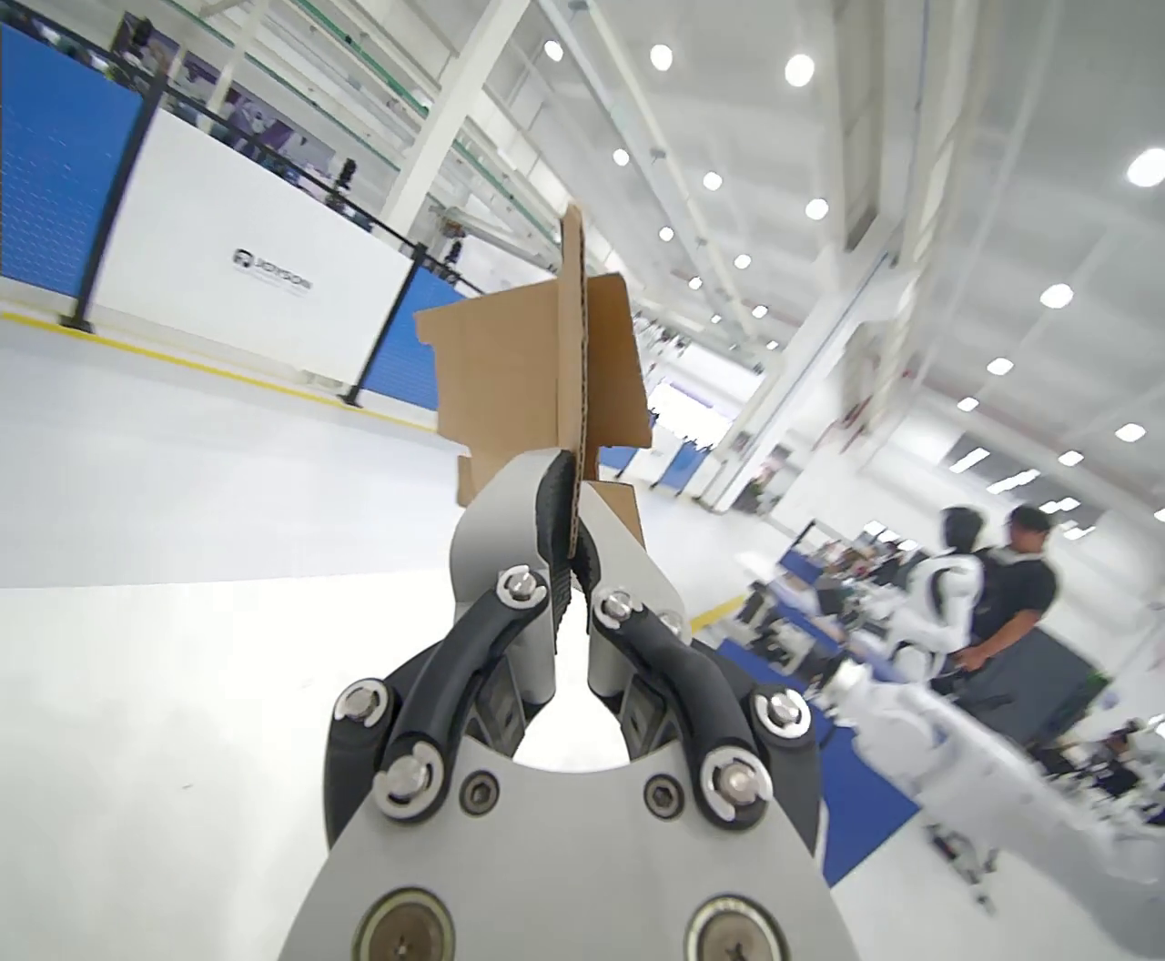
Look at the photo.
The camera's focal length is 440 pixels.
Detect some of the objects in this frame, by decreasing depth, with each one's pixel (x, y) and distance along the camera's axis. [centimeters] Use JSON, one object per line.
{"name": "blue partition panel", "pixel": [688, 459], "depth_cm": 644.7}
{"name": "white partition panel", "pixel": [708, 468], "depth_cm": 641.8}
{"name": "white partition panel", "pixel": [648, 465], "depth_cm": 621.0}
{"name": "blue partition panel", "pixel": [402, 369], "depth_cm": 309.2}
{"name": "white partition panel", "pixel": [207, 241], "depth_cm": 197.2}

